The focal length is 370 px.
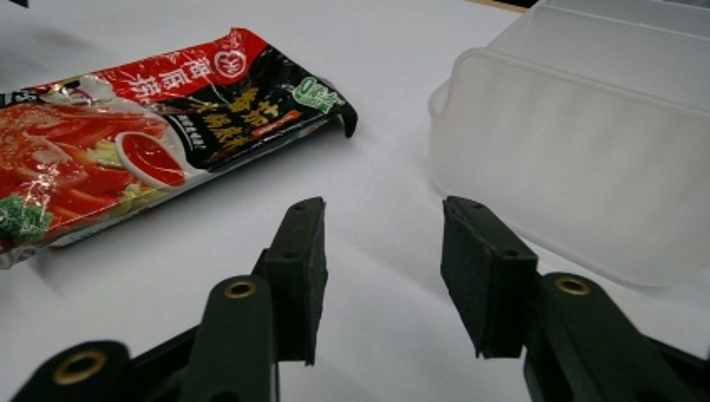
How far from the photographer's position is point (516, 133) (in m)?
0.147

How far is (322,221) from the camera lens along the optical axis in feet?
0.311

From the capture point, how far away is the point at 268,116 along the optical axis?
0.237 meters

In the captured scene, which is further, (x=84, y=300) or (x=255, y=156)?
(x=255, y=156)

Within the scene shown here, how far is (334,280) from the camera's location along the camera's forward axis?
17.5 centimetres

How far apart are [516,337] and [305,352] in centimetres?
4.4

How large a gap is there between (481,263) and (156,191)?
0.547 feet

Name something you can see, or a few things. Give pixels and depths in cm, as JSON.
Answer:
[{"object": "translucent plastic tub", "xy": [578, 143], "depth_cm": 13.4}, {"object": "packet", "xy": [143, 143], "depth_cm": 20.2}]

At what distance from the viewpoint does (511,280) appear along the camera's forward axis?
0.238 feet

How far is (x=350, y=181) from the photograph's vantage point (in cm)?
22.1

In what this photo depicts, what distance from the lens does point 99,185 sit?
0.592 feet

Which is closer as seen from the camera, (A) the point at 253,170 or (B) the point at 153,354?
(B) the point at 153,354

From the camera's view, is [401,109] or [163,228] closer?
[163,228]

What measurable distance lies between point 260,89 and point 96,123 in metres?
0.101

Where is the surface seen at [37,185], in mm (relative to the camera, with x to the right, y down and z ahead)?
(-151, -8, 173)

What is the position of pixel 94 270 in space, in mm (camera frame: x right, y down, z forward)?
(-129, 35, 179)

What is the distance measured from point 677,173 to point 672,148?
0.011 meters

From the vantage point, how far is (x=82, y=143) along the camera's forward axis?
0.192 m
